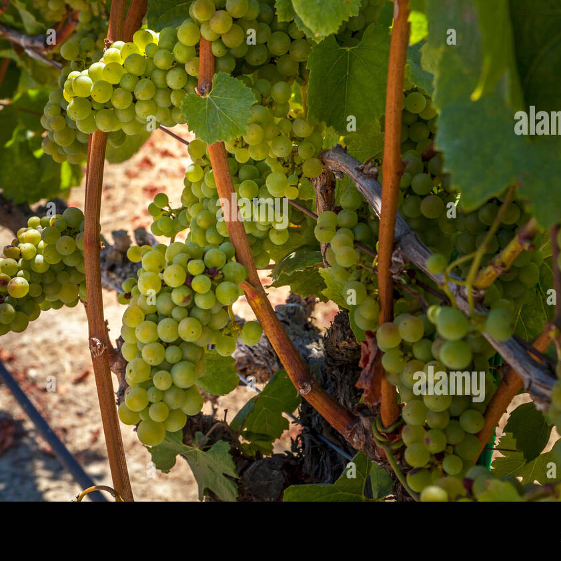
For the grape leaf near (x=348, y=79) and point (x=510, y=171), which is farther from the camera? It's the grape leaf near (x=348, y=79).
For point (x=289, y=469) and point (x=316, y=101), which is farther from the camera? It's point (x=289, y=469).
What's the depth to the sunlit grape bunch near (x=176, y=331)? Maybe 21.2 inches.
